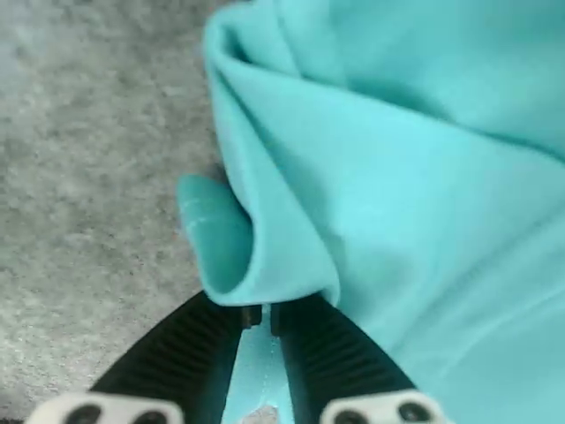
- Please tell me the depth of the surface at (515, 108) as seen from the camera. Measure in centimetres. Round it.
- 8 cm
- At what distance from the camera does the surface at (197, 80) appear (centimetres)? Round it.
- 8 cm
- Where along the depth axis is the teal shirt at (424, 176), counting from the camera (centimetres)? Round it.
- 9 cm
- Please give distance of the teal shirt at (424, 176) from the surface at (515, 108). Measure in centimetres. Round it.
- 2 cm
